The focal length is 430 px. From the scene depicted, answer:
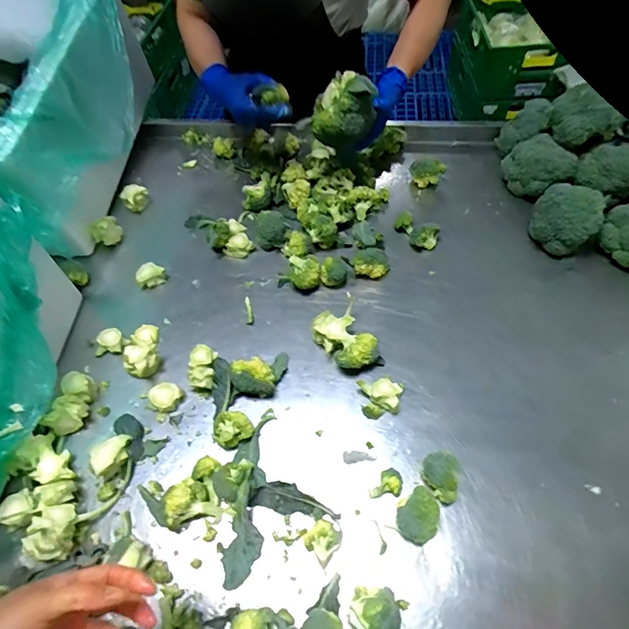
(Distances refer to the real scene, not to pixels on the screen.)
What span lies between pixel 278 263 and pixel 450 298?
12.36 inches

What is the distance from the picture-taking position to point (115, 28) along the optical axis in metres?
0.785

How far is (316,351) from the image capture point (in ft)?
2.309

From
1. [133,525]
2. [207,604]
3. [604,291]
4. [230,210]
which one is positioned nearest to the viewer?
[207,604]

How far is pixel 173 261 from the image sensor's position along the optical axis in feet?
2.707

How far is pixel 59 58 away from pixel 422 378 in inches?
29.91

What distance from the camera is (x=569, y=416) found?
61.5 cm

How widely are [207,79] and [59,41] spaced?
238 mm

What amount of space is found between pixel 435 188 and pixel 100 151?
63.8 centimetres

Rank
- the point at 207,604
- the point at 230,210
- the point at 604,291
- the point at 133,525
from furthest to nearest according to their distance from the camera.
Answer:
the point at 230,210, the point at 604,291, the point at 133,525, the point at 207,604

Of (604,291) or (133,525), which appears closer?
(133,525)

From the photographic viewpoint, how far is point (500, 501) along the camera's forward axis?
0.558 metres

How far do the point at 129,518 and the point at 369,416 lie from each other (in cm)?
35.5

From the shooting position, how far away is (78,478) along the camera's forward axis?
0.600m

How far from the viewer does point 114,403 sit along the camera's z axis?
667 millimetres

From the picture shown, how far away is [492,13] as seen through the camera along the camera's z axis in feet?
5.590

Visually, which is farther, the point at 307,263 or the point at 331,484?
the point at 307,263

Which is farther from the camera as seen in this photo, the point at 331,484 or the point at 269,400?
the point at 269,400

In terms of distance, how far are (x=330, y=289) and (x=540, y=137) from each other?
0.487 m

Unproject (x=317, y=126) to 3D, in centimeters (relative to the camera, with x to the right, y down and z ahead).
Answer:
(0.5, -32.0, 72.8)

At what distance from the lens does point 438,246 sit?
0.799 metres

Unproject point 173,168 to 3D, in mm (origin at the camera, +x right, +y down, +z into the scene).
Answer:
(-312, -322, 945)

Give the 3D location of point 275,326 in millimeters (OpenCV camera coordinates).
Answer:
(-66, 21, 737)
